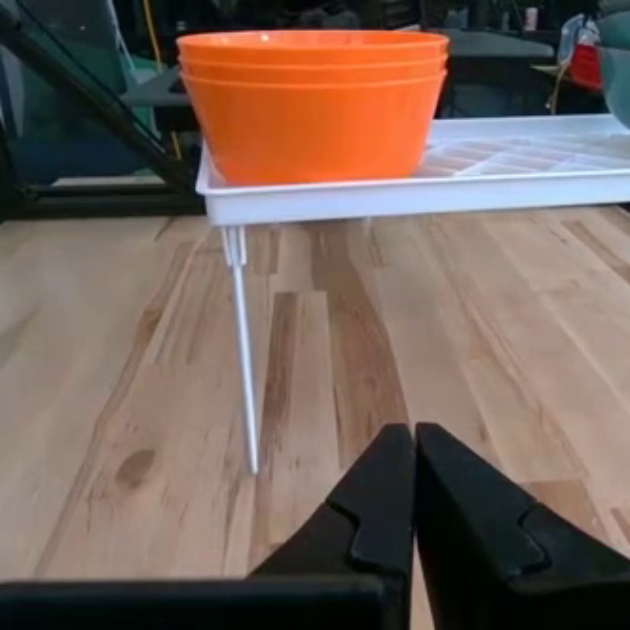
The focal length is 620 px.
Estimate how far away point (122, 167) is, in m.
0.849
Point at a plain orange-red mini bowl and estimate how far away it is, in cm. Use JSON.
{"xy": [333, 74], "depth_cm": 24.3}
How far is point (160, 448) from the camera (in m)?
0.348
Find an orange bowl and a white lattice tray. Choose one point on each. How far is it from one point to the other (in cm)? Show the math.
Orange bowl: at (291, 133), depth: about 25.9 cm
White lattice tray: at (526, 177), depth: about 26.9 cm
Offset in the image plane: about 10.3 cm
Depth offset = 26.9 - 25.9 = 1.0 cm
Total distance = sqrt(offset in the image plane^2 + depth offset^2) = sqrt(10.3^2 + 1.0^2) = 10.3 cm
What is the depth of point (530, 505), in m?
0.072
